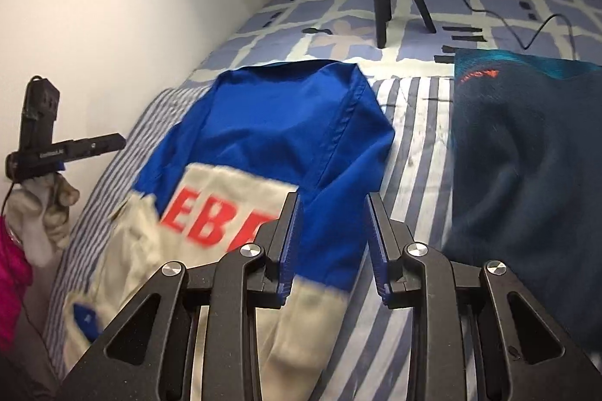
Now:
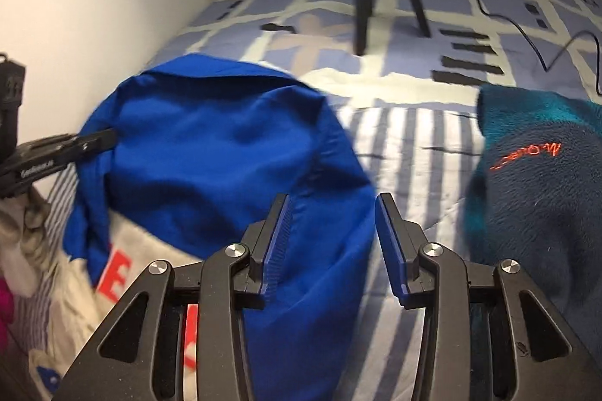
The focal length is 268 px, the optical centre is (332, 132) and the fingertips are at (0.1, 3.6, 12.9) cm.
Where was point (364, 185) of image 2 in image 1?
[383, 126]
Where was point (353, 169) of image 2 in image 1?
[375, 109]
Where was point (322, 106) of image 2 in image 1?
[353, 69]
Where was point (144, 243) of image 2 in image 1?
[212, 176]
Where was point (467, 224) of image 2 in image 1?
[452, 145]
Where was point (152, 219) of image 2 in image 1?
[221, 156]
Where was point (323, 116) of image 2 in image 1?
[354, 74]
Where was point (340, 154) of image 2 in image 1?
[366, 96]
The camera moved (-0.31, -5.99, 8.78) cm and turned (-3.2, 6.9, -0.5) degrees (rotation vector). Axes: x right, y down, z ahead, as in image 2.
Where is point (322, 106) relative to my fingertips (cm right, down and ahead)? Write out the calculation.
Same point in image 1: (353, 69)
Lens distortion: small
Corrected for the turn = (353, 69) rotated by (3.2, -6.9, 0.5) degrees = (321, 53)
Parallax in y = 53 − 106 = -53 px
Pixels from centre = 53 − 132 = -79 px
Depth = (focal length × move down − pixels from centre × move ahead) / parallax = (268 × (-5.99) − (-79) × 8.78) / (-53) = (-1605.32 − (-693.62)) / (-53) = -911.7 / (-53) = 17.2 cm
Right of the camera = (x − centre x) × depth / focal length = (322 − 332) × 17.2 / 268 = -0.6 cm
Down from the camera = (y − centre y) × depth / focal length = (106 − 132) × 17.2 / 268 = -1.7 cm
Offset = (right, down, depth) − fingertips = (-0.6, -1.7, 17.2) − (0.1, 3.6, 12.9) = (-0.7, -5.3, 4.3) cm
Would the fingertips close on that exact spot? no
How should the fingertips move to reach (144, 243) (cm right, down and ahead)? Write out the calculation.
Same point in image 1: (212, 176)
Lens distortion: too large to triangulate
Depth by eye ≈ 16.0 cm
Right of the camera ≈ -15.0 cm
Down from the camera ≈ 8.9 cm
Offset = (right, down, depth) − fingertips = (-15.0, 8.9, 16.0) − (0.1, 3.6, 12.9) = (-15.1, 5.3, 3.1) cm
Would the fingertips close on that exact spot? no
